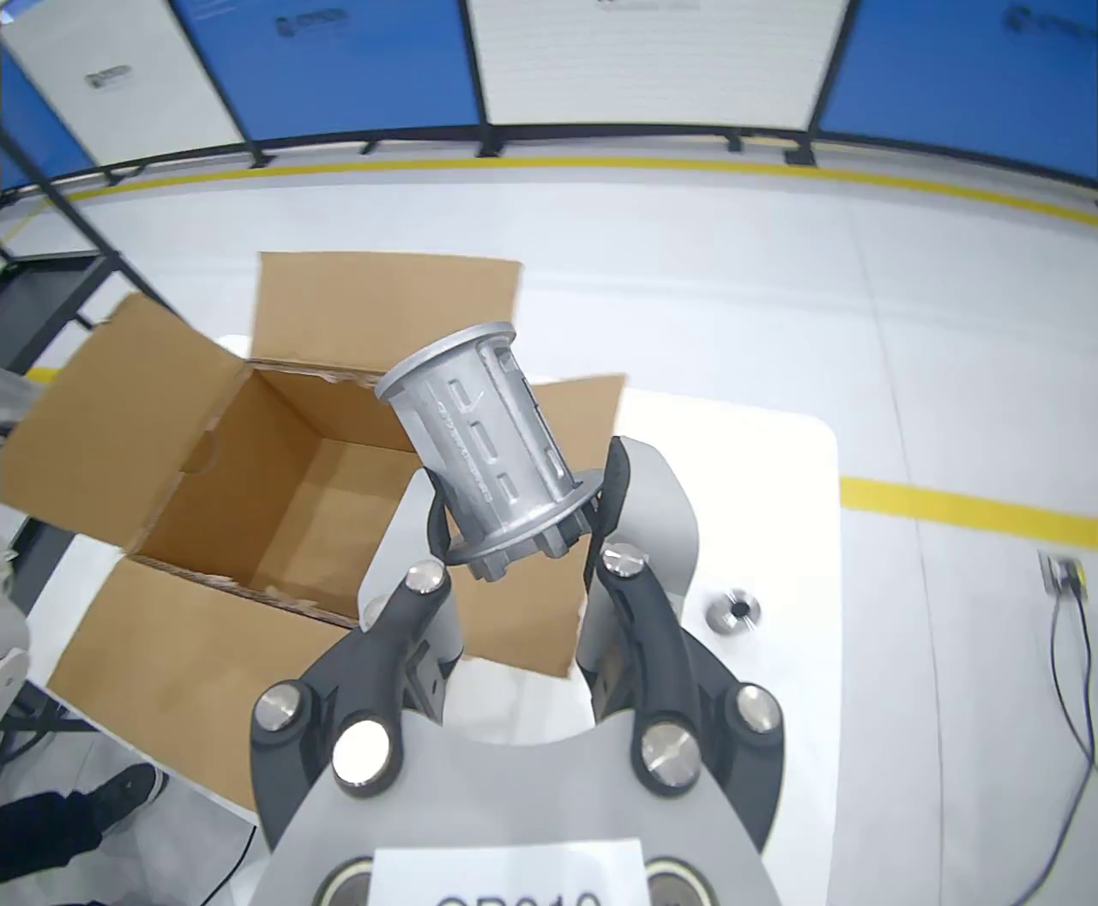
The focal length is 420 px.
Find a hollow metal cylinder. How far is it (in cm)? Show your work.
Pixel: (463, 401)
Endpoints: (448, 336), (538, 550)
Apparent size = sqrt((538 - 448)^2 + (550 - 336)^2) = 232 px
Physical size ≈ 6.6 cm
Distance = focal length * physical size / apparent size = 420 * 6.6 / 232 = 11.9 cm
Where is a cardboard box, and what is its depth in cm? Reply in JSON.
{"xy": [250, 489], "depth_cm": 47.8}
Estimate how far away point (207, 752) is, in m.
0.27
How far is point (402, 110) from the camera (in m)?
1.99
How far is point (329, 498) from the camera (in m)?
0.53
